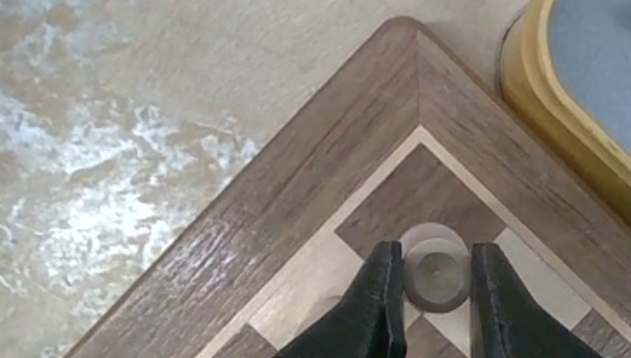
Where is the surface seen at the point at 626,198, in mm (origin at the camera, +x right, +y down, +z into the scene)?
(73, 5, 169)

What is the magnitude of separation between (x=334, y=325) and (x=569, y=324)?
103mm

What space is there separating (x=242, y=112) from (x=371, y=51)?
4.6 cm

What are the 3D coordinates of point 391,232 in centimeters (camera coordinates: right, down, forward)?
(1.9, 1.3, 18.6)

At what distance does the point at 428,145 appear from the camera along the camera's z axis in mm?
184

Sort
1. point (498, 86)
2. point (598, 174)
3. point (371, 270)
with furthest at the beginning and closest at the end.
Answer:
point (498, 86), point (598, 174), point (371, 270)

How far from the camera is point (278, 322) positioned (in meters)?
0.189

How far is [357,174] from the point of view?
186 mm

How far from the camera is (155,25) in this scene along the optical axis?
216mm

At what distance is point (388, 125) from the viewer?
185mm

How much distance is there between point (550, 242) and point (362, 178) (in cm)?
4.9

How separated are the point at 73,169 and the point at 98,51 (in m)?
0.033

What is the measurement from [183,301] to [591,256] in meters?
0.101

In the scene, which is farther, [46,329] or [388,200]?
[46,329]

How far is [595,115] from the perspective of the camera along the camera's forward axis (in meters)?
0.201

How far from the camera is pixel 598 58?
0.201 meters

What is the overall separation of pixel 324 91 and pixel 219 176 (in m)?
0.045

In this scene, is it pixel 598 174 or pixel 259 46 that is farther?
pixel 259 46

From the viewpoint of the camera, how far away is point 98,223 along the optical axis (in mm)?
219

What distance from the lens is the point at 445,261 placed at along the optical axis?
131mm

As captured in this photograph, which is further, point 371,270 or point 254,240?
point 254,240

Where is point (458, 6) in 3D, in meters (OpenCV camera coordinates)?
(0.040, -0.048, 0.207)

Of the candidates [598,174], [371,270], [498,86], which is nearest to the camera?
[371,270]
